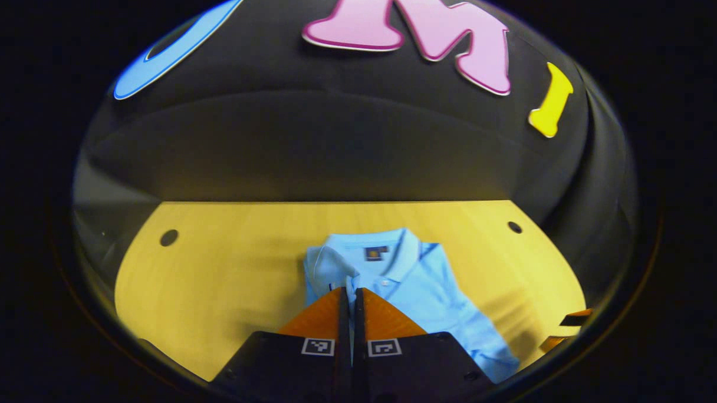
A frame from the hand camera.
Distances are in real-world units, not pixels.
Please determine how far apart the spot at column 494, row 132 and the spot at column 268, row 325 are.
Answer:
Just about 50.8 cm.
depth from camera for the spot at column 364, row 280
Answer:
About 24.3 cm.
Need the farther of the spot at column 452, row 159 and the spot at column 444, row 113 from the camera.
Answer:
I'd go with the spot at column 452, row 159.
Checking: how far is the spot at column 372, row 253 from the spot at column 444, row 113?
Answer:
roughly 27.4 cm
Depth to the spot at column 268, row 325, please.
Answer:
About 16.4 cm from the camera.
